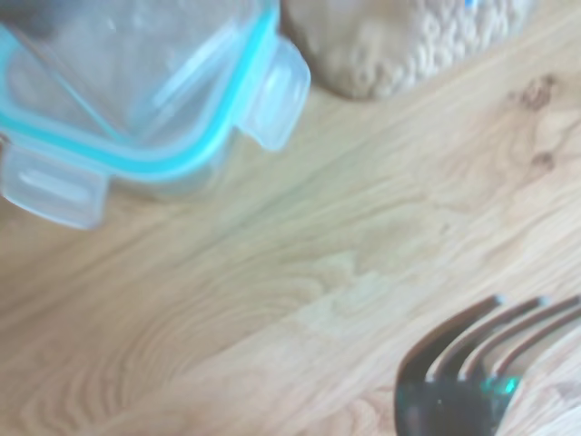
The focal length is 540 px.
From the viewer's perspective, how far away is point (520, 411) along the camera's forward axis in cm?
26.6

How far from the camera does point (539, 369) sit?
0.882ft

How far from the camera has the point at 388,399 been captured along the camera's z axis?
0.262 metres

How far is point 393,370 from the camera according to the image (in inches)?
10.50

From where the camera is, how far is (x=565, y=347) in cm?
27.2

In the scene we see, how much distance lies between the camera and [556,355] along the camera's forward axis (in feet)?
0.887

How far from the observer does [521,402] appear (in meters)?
0.267
